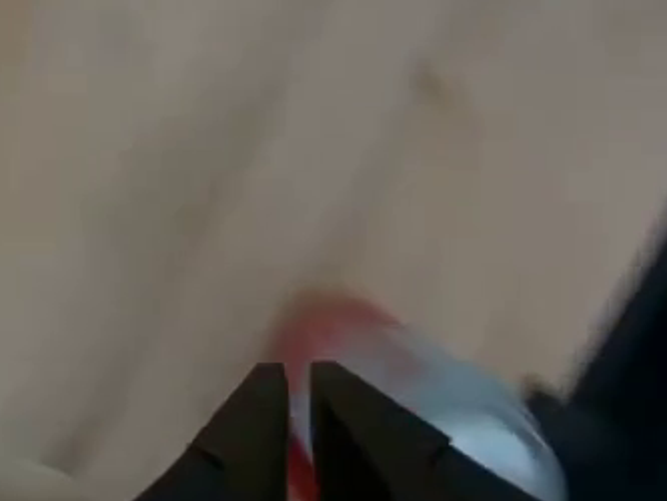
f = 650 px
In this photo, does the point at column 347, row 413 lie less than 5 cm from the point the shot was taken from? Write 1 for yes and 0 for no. 0
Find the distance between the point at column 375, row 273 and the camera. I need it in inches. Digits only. 12.2
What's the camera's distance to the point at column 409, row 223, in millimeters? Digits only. 311
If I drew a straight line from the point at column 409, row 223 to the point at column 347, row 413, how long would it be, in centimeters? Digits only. 23.2
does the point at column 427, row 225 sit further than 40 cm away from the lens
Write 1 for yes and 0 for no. 0
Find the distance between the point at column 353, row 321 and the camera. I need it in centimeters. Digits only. 30.7
